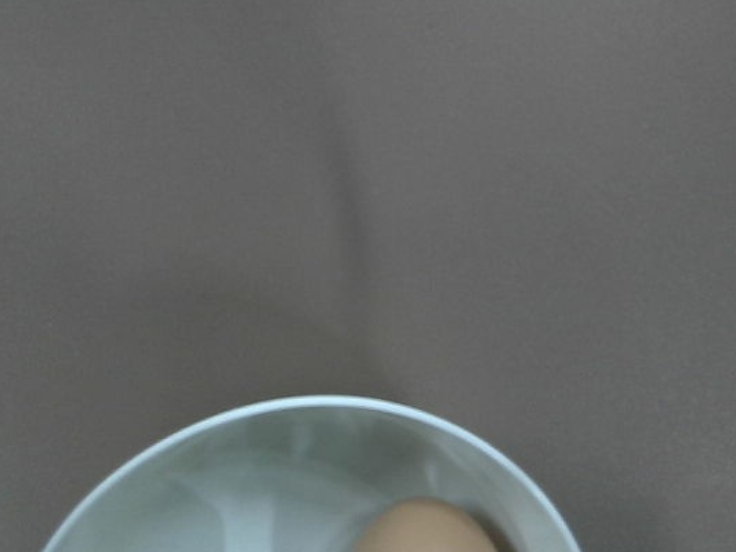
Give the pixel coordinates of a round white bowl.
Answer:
[322,411]

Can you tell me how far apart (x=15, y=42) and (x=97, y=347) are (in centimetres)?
8.4

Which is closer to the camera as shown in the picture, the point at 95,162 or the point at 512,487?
the point at 512,487

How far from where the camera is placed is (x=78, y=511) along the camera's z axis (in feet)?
0.40

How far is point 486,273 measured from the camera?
0.18 m

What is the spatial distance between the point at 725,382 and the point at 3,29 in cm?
21.9

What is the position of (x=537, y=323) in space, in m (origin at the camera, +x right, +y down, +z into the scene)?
(0.047, 0.013, 0.178)

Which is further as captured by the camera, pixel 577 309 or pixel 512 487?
pixel 577 309

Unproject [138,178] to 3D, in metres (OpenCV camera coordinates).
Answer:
(-0.062, -0.026, 0.171)

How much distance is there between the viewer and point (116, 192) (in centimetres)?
17.0

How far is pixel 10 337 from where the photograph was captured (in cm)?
17.0

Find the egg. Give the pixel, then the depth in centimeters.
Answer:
(427, 551), 14.1 centimeters

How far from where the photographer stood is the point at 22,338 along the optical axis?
17.0 cm

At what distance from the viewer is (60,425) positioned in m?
0.17

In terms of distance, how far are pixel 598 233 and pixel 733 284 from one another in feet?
0.13

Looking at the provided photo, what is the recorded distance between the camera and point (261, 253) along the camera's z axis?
0.568 feet

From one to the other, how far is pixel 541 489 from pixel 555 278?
59 mm

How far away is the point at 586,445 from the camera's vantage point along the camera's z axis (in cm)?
18.0
